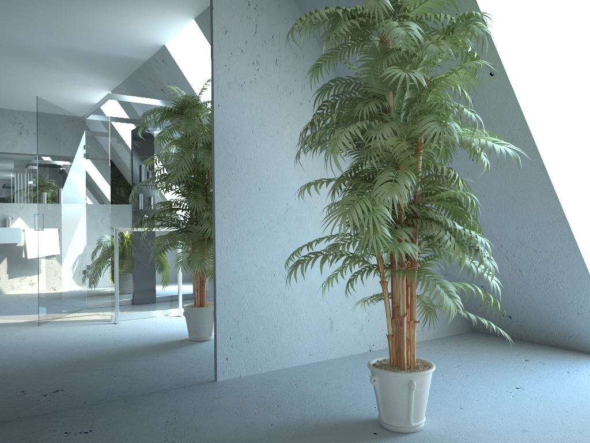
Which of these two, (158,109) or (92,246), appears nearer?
(92,246)

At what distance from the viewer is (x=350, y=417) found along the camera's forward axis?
2276 millimetres

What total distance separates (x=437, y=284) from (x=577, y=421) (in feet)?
3.07

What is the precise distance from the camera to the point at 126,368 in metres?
2.58

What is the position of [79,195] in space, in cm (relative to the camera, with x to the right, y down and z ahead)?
(-104, -12, 247)

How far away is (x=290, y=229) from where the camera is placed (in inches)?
123

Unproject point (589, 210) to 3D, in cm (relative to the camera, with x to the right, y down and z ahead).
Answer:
(170, -6, 295)

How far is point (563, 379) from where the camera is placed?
2.80 metres

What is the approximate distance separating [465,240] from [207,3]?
195 centimetres

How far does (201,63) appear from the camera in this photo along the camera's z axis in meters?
2.84

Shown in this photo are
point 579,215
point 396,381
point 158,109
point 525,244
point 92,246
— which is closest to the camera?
point 396,381

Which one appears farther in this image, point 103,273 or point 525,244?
point 525,244

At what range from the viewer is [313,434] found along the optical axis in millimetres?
2103

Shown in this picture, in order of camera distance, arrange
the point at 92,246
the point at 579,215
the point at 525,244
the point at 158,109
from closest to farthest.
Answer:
the point at 92,246 < the point at 158,109 < the point at 579,215 < the point at 525,244

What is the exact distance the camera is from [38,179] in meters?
2.37

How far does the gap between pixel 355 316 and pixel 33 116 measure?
2.23 m

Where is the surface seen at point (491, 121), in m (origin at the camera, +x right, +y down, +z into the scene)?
(1.06, -0.53, 2.75)

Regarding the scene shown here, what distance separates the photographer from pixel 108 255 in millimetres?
2542

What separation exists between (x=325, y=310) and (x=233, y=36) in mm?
1753

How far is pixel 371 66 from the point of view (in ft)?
6.92

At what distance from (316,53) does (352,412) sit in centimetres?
215

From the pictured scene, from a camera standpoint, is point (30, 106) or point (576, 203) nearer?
point (30, 106)

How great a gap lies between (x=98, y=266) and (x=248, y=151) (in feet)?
3.43
